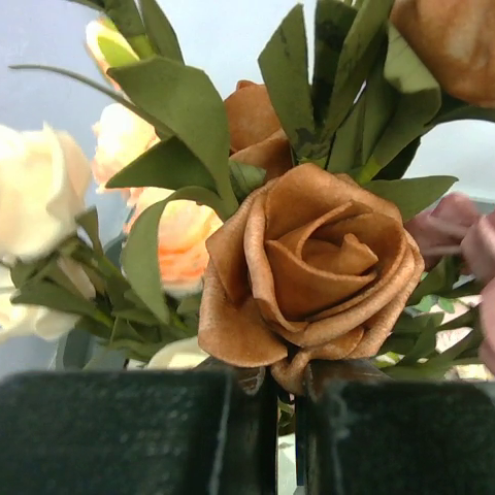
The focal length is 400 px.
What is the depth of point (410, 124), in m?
0.09
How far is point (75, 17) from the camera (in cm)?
54.0
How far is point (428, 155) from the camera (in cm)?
77.1
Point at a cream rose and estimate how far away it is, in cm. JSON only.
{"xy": [23, 180], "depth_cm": 11.7}
